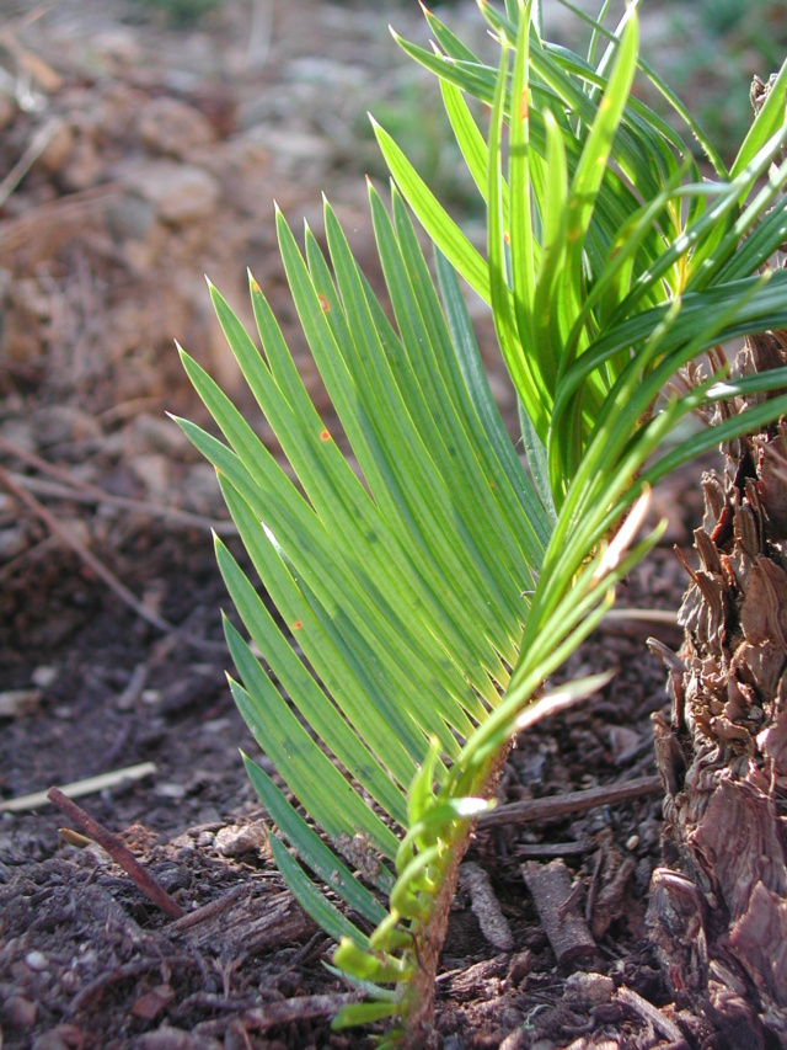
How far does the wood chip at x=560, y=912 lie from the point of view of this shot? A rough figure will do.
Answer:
51 cm.
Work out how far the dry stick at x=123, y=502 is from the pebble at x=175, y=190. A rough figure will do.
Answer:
25 cm.
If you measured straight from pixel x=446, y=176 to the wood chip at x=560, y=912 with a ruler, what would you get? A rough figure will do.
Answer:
63 cm.
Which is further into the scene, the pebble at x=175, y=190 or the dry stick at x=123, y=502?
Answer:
The pebble.
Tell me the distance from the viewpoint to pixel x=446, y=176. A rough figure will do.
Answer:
102 cm.
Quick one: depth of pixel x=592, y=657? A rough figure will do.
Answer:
64 cm.
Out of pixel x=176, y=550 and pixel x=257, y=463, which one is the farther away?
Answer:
Pixel x=176, y=550.
